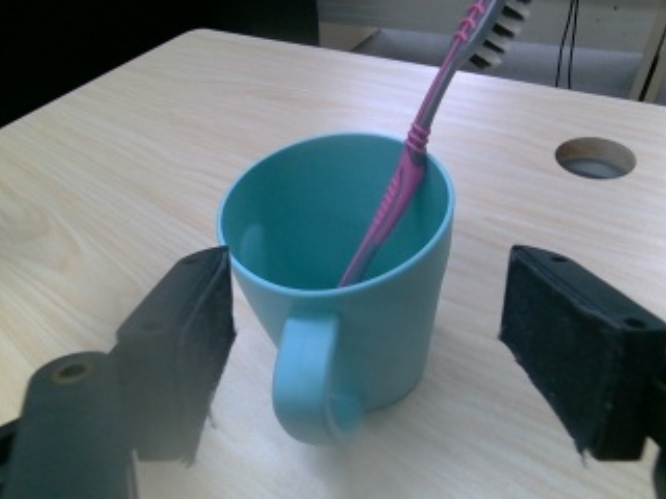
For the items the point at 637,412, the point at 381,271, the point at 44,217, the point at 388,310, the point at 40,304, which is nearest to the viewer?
the point at 637,412

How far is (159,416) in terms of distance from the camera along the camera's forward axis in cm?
7.2

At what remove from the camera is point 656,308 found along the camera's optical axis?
0.226 metres

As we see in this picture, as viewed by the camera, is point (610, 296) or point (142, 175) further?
point (142, 175)

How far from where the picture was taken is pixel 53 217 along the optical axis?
363 mm

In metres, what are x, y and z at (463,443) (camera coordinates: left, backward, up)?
(-0.056, -0.196, -0.084)

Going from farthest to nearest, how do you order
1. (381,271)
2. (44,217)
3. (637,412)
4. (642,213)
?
1. (44,217)
2. (642,213)
3. (381,271)
4. (637,412)

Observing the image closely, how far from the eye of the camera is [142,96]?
497 mm

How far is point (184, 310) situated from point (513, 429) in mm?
174

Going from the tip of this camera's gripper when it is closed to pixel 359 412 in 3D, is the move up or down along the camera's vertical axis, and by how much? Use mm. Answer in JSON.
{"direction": "down", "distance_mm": 60}

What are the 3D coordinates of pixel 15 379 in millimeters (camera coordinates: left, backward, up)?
(182, -256, -75)

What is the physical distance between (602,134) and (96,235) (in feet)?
1.246

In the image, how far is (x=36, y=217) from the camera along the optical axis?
1.205 ft

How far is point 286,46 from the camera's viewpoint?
53.3 cm

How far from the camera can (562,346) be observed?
0.263 feet

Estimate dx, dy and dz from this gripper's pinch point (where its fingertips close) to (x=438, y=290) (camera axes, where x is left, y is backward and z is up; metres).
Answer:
(-0.031, -0.054, -0.008)

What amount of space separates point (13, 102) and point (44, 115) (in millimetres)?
541

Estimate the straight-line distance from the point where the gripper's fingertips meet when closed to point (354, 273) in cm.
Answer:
8.4

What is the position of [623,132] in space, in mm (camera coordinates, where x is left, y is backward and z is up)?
(-209, -327, 85)

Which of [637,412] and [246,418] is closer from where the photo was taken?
[637,412]

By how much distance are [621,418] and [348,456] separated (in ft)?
0.489

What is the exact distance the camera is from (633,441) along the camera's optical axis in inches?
2.83

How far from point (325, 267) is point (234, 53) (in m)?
0.413

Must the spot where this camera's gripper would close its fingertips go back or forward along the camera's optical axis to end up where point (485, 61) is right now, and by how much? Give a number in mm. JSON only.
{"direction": "forward", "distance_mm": 43}

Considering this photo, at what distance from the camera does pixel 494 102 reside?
37.8 cm

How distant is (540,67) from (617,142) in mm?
1333

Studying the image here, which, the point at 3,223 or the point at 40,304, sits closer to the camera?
the point at 40,304
